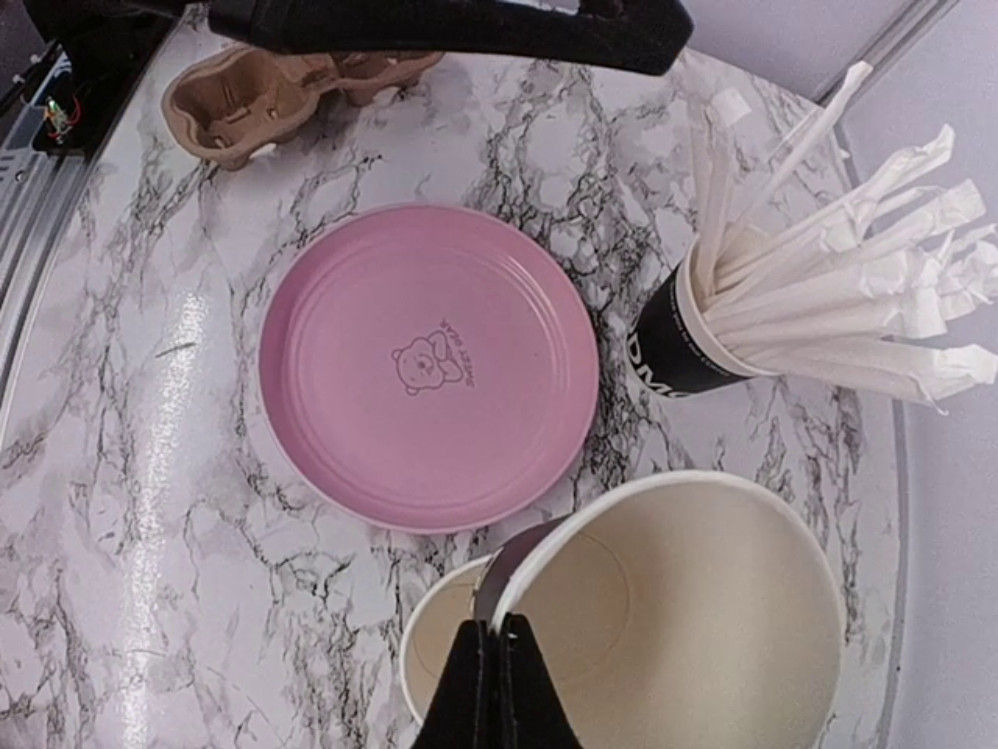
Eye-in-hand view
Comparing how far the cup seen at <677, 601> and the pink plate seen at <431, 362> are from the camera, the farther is the pink plate.
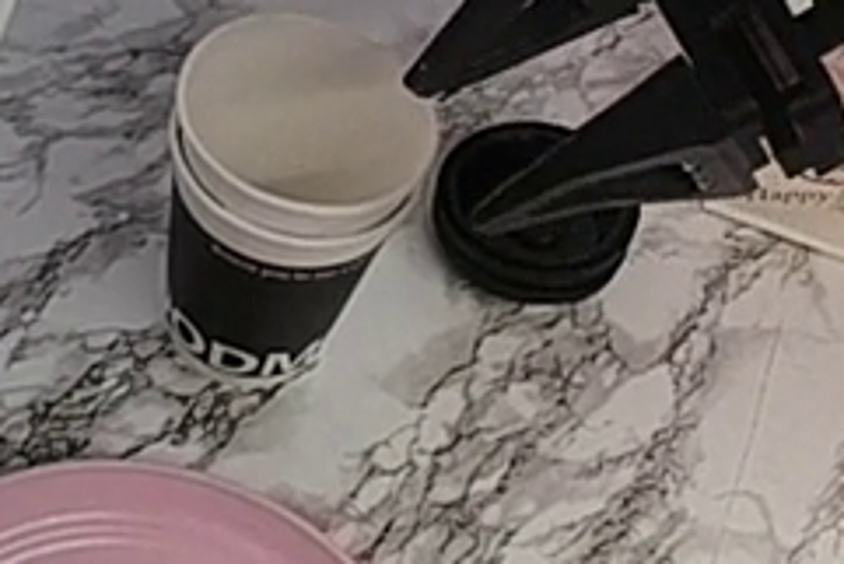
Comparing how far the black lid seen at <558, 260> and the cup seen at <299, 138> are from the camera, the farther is the black lid.
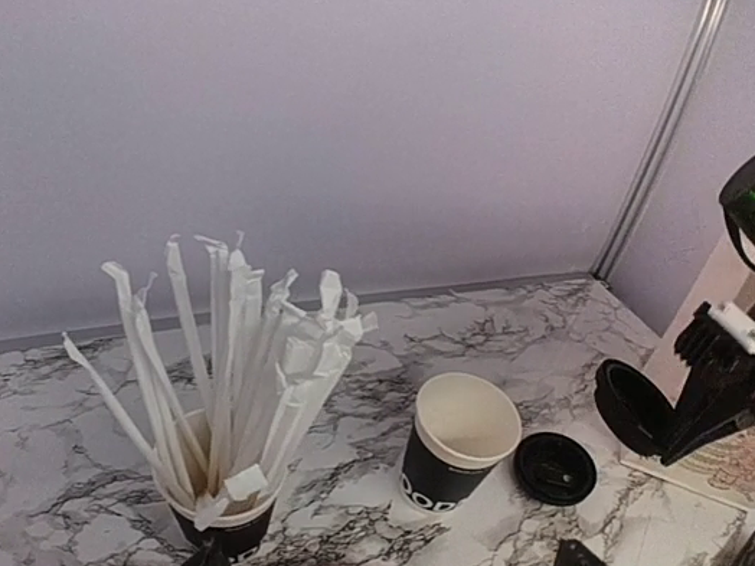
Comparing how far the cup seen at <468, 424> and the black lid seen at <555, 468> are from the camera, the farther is the black lid.
